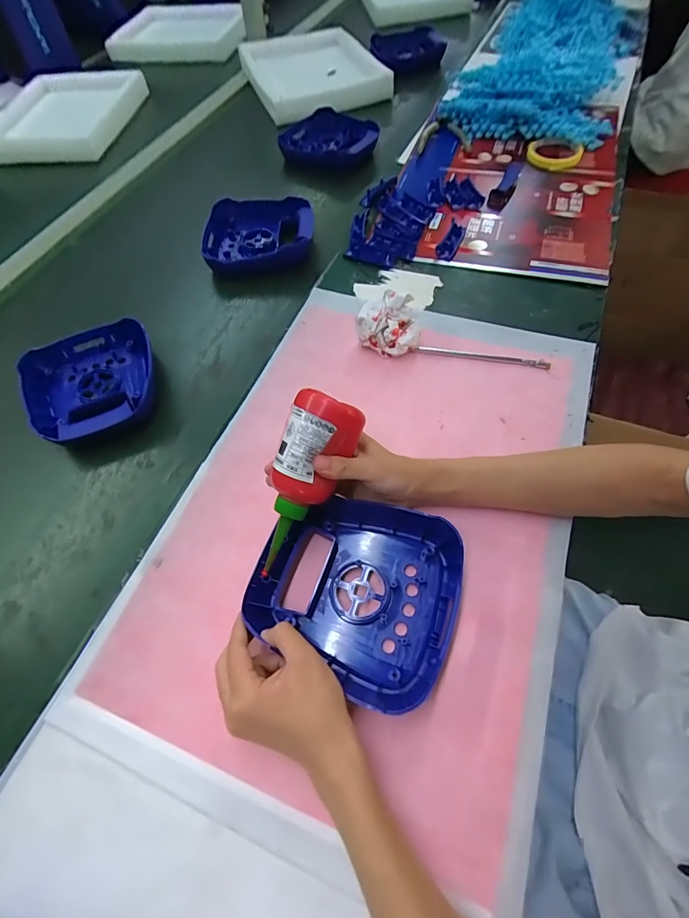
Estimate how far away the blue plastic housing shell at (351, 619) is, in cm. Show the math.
Endpoints: (255, 565), (455, 632)
Real size ≈ 19.6 cm
Size in the image = √((455 - 255)² + (632 - 565)²) = 211 px
Focal length ≈ 410 px
Depth = focal length × real size / size in the image = 410 × 19.6 / 211 = 38.1 cm
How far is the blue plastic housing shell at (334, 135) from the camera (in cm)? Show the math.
Endpoints: (278, 134), (376, 146)
Real size ≈ 19.8 cm
Size in the image = √((376 - 278)² + (146 - 134)²) = 99 px
Depth = focal length × real size / size in the image = 410 × 19.8 / 99 = 82.0 cm
